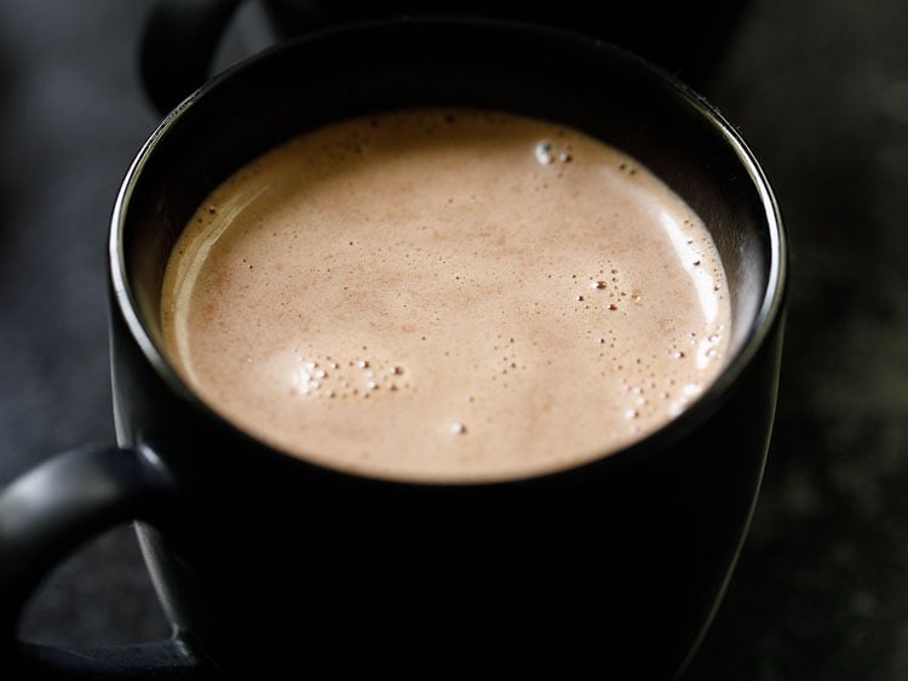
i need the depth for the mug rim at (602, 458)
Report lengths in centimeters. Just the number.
21.7
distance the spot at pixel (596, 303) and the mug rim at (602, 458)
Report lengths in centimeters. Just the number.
5.3
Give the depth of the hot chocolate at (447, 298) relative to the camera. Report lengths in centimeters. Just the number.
26.6
